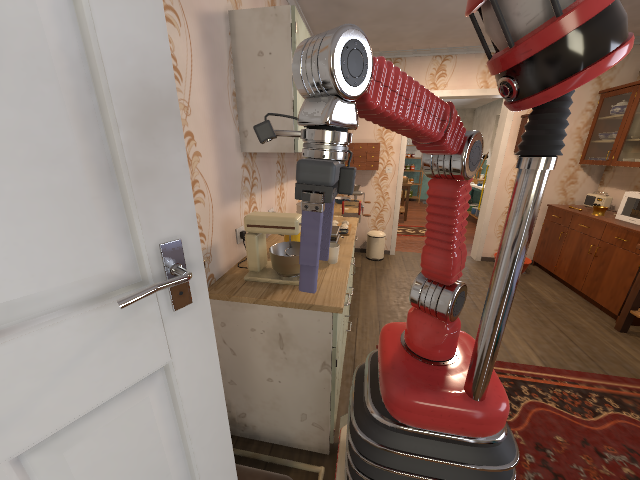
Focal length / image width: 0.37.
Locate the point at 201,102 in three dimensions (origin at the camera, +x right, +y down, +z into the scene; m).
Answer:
(-0.467, -0.541, 1.011)

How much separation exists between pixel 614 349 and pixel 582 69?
2.70 m

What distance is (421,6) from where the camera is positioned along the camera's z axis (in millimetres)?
2043

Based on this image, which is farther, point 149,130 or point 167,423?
point 167,423

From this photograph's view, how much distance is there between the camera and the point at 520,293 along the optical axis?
2.74 m

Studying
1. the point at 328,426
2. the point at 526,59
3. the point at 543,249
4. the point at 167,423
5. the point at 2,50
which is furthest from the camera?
the point at 543,249

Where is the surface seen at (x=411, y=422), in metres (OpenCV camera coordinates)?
(0.242, 0.483, 0.679)

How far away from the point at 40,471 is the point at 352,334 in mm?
1891

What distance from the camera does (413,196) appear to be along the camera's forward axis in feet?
25.18

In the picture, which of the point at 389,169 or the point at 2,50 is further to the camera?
the point at 389,169

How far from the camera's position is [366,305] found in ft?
8.26

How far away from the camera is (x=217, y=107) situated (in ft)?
3.67

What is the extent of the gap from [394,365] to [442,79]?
3.38 metres

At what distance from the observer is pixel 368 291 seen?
2768mm

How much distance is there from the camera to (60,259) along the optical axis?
0.38 meters

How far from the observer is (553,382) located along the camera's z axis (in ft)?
5.51

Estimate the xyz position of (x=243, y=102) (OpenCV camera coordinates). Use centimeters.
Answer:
(-37.6, -67.5, 126.1)

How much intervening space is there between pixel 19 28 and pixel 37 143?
133mm

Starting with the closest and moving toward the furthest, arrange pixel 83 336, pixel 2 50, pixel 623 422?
pixel 2 50
pixel 83 336
pixel 623 422

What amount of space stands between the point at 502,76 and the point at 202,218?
1031 mm

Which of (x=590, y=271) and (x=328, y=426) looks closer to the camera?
(x=328, y=426)

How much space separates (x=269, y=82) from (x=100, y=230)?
108.5 centimetres

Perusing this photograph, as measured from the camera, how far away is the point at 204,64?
1014 millimetres
